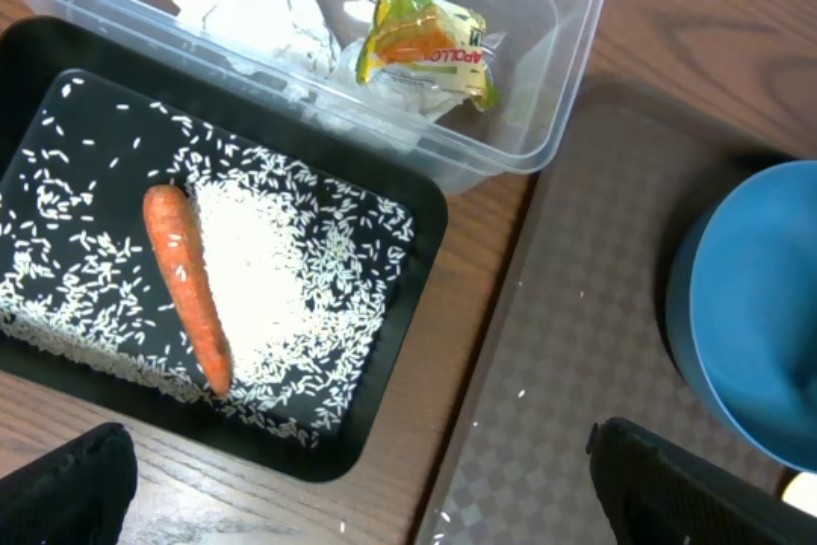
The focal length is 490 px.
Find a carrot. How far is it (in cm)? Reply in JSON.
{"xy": [168, 212], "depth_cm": 28.2}
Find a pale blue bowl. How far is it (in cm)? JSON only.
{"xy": [754, 280], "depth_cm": 35.9}
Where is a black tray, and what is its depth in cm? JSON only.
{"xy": [44, 46], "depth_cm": 28.7}
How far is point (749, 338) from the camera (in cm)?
35.4
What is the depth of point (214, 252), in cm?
31.0
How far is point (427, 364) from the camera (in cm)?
32.4
